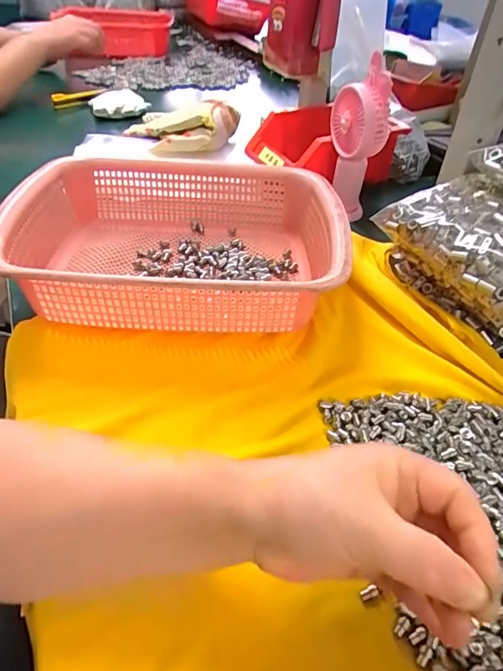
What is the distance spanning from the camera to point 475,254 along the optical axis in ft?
1.18

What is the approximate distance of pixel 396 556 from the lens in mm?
189

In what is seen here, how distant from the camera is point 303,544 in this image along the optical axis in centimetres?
20.1

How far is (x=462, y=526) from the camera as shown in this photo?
0.657ft

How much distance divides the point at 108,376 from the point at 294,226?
0.27m

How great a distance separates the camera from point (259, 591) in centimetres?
25.3

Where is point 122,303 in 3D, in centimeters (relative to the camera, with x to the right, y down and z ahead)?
(-10.1, -2.5, 36.1)

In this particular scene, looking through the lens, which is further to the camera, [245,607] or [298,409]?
[298,409]

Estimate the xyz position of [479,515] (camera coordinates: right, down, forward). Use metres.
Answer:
(0.097, 0.077, 0.199)

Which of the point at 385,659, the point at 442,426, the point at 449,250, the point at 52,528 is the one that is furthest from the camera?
the point at 449,250

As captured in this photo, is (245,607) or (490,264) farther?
(490,264)

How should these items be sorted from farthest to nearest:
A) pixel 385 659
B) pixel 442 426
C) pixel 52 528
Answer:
pixel 442 426 → pixel 385 659 → pixel 52 528

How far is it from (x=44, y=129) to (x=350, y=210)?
25.08 inches

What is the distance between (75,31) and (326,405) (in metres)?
0.83

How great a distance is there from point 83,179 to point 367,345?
336 millimetres

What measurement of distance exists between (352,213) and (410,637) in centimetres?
45.3

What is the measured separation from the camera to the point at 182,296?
0.36 m

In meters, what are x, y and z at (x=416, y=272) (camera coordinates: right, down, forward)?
(0.164, -0.063, 0.460)

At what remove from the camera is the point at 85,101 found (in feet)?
2.76

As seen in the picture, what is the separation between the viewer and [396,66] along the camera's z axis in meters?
0.84

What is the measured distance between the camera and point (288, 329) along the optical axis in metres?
0.39

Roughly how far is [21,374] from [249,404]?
0.18 m

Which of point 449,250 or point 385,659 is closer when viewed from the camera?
point 385,659
